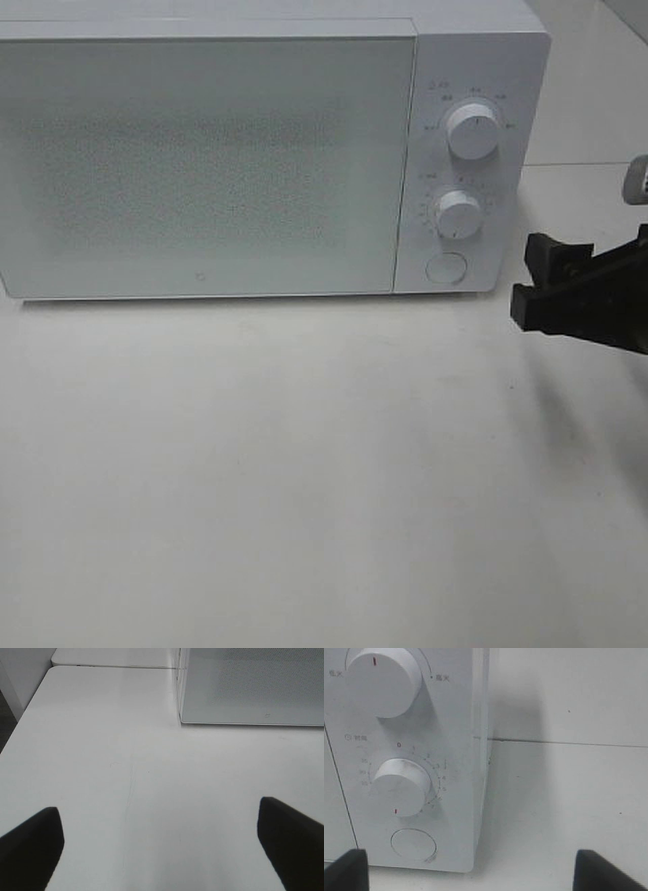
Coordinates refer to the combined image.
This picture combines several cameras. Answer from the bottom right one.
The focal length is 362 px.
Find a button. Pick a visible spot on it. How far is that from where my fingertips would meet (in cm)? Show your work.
Where the fingertips would meet: at (472, 874), depth ≈ 12.0 cm
Button: at (412, 844), depth ≈ 28.3 cm
Forward = object depth - fingertip depth = 28.3 - 12.0 = 16.3 cm
Right of the fingertips ≈ -4.7 cm
Down from the fingertips ≈ 1.9 cm
Total distance = sqrt(forward^2 + right^2 + down^2) = sqrt(16.3^2 + (-4.7)^2 + 1.9^2) = 17.1 cm
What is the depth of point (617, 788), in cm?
41.8
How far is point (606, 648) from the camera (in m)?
0.850
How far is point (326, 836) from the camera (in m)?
0.288
